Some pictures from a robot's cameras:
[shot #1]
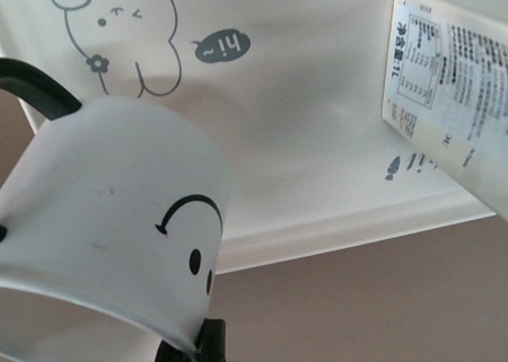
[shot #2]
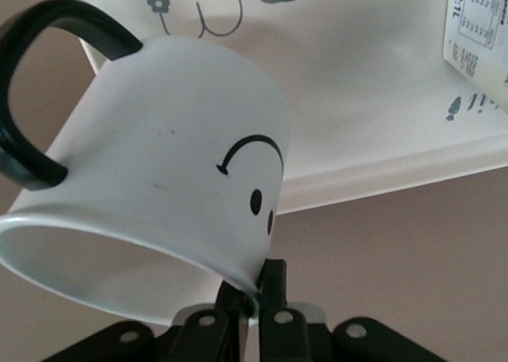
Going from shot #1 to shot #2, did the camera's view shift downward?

Yes.

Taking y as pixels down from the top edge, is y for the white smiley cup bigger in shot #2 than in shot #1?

No.

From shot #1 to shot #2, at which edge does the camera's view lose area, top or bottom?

Top.

